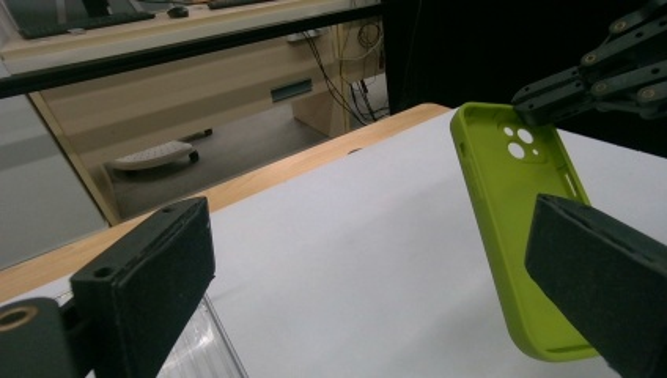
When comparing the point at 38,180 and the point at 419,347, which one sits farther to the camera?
the point at 38,180

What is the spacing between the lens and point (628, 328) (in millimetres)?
66

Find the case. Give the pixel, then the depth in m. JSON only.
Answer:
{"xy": [519, 237], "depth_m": 0.191}

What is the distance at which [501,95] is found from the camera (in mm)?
1249

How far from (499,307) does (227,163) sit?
68.69 inches

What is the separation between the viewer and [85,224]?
1314 mm

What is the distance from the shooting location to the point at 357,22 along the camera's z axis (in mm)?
1593

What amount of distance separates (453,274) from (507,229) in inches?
5.55

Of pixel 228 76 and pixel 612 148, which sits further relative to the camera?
pixel 228 76

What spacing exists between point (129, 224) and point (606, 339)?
0.520 m

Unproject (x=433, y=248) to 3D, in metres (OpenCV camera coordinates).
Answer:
(0.102, 0.061, 0.351)

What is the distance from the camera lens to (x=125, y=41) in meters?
1.095

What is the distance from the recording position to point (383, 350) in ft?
0.871

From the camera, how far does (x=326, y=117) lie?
1943 millimetres

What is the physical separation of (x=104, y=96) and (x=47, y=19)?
2.586ft

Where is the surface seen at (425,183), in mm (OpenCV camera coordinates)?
(119, -7, 447)

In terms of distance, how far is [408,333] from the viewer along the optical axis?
0.903 ft

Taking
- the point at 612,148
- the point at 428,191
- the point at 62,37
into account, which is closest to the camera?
the point at 428,191
